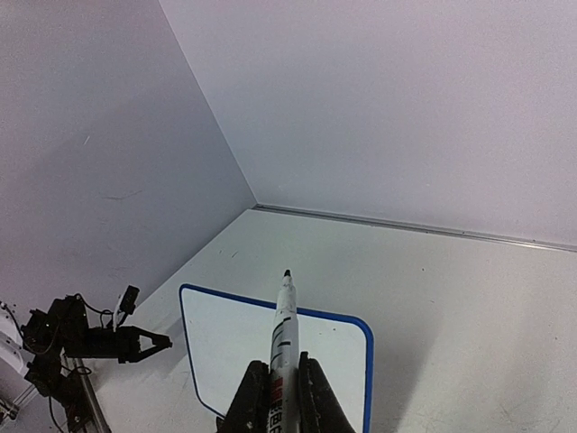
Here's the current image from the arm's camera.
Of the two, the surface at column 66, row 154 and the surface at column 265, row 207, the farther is the surface at column 265, row 207.
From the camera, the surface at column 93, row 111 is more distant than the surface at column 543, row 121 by 34 centimeters.
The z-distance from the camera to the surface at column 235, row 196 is 102 centimeters.
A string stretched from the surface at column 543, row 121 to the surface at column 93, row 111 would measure 96 centimeters.
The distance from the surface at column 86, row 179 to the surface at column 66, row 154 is 9 centimeters.
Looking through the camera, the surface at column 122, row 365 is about 61 centimeters away.
